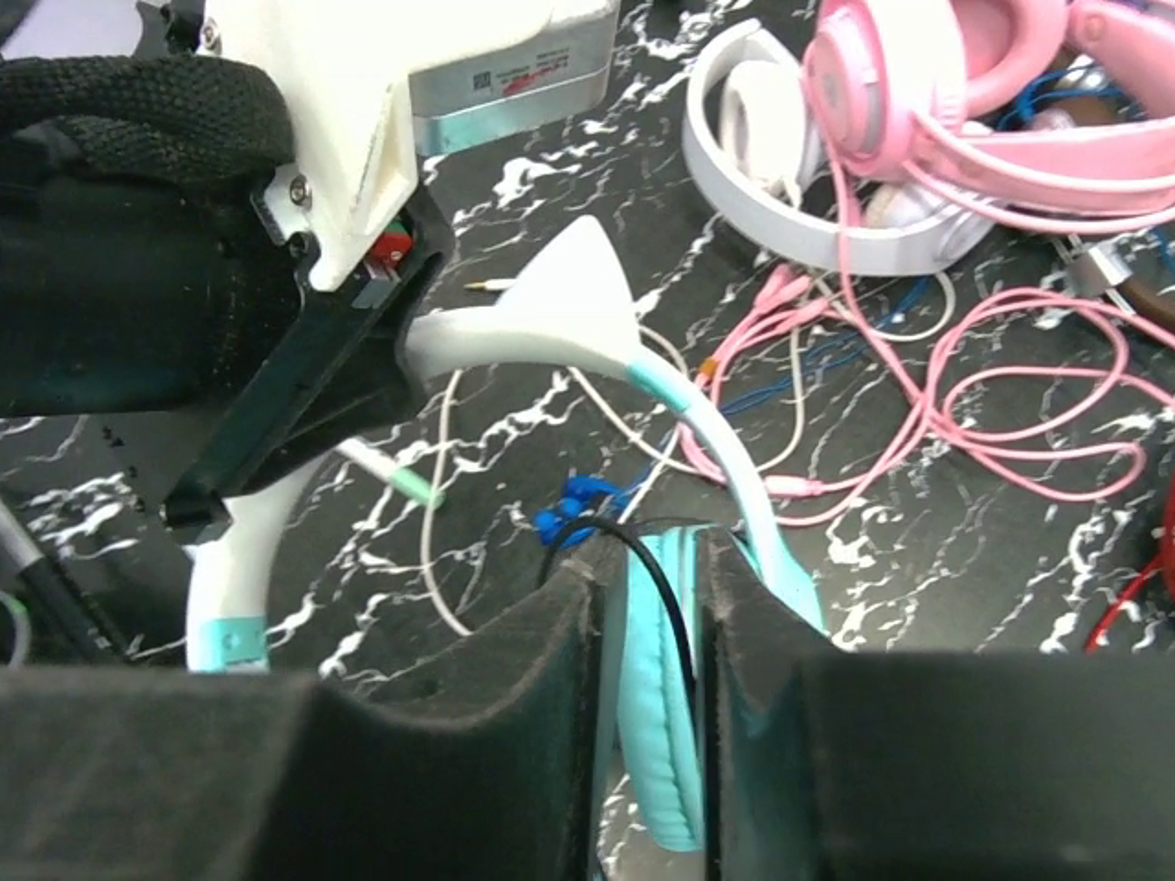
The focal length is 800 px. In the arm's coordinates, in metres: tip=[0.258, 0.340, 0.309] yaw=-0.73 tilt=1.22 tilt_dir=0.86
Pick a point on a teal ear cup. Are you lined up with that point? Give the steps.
Teal ear cup: pixel (661, 698)
Spot straight below the gripper: (710, 666)
Gap right in the picture ≈ -0.005 m
Gap up in the picture ≈ -0.026 m
Picture right, in the arm's axes = (cos(yaw), sin(yaw)) = (cos(-0.73), sin(-0.73)) = (0.745, -0.667)
Picture up, in the arm's axes = (-sin(yaw), cos(yaw)) = (0.667, 0.745)
Move = gap right × picture right + gap up × picture up = -0.005 × (0.745, -0.667) + (-0.026) × (0.667, 0.745) = (-0.021, -0.016) m
Target = tip + move = (0.258, 0.340) + (-0.021, -0.016) = (0.237, 0.324) m
Distance to move = √((-0.021)² + (-0.016)²) = 0.026 m
Lined up (within 0.02 m)? 0.026 ≥ 0.02, so no
